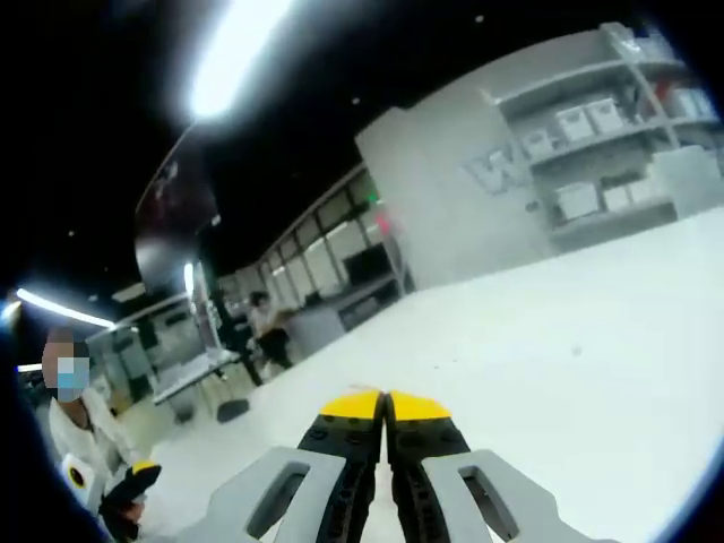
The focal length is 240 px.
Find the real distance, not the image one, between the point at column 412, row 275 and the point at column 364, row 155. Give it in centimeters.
~189.4 centimeters

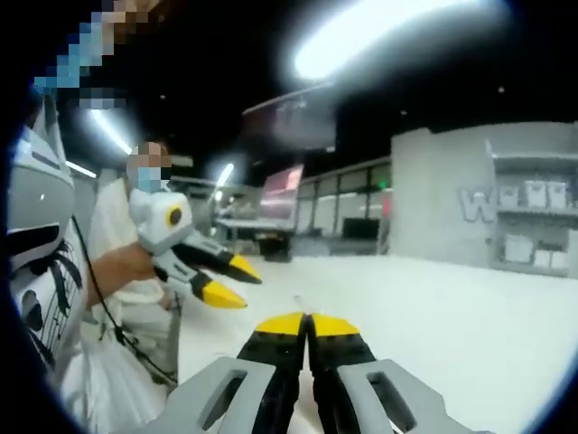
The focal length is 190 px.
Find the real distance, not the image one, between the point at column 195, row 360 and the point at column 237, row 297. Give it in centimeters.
~9.1 centimeters

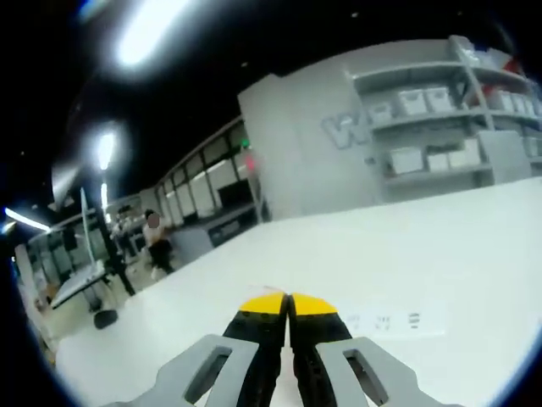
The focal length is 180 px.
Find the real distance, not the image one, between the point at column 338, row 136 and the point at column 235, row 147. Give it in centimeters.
~222.4 centimeters

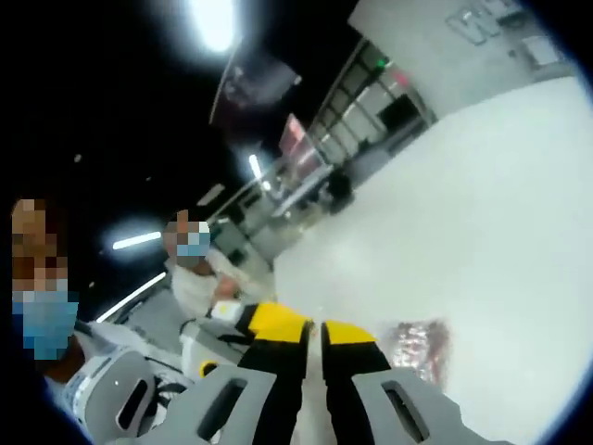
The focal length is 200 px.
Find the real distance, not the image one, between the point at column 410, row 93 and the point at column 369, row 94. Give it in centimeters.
~118.3 centimeters

